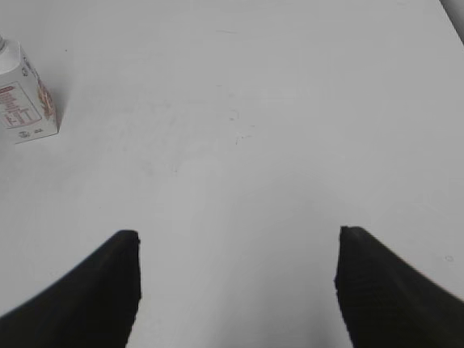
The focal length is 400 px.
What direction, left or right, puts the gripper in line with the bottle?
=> Left
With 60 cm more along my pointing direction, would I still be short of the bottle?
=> No
